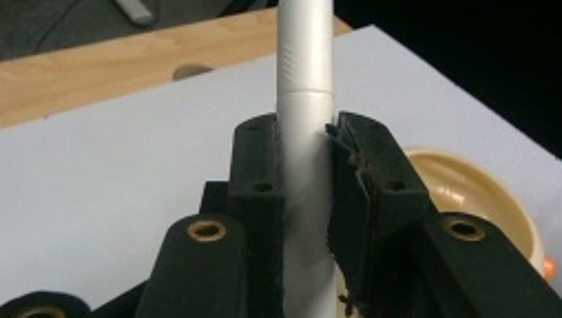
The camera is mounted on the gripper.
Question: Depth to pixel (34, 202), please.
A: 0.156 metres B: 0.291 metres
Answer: B

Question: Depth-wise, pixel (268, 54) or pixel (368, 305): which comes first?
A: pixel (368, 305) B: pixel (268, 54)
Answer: A

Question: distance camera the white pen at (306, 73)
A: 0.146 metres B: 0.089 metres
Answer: B

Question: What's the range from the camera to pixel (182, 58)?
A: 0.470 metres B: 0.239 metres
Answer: A

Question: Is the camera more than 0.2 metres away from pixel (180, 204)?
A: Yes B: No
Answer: A

